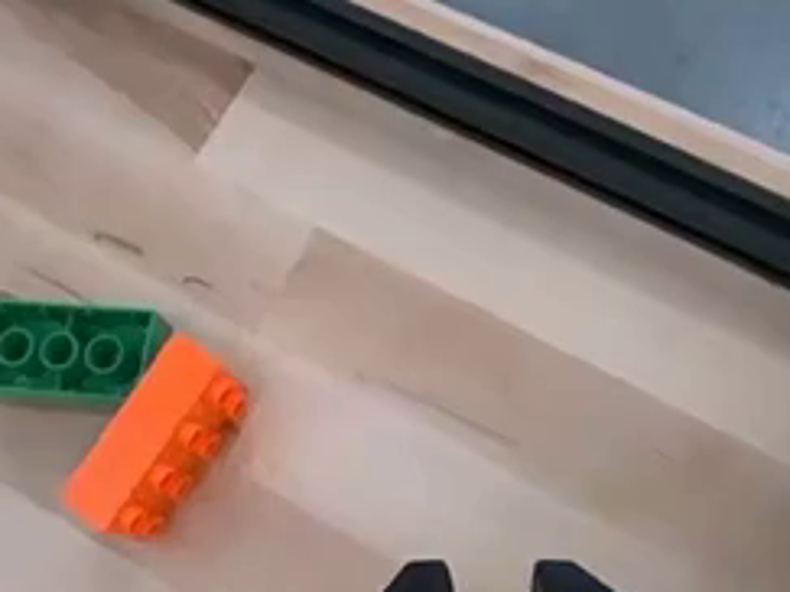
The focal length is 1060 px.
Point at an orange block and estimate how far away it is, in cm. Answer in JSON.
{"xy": [173, 424], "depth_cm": 32.9}
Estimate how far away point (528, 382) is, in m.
0.350
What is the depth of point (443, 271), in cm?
36.2
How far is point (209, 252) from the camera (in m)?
0.374
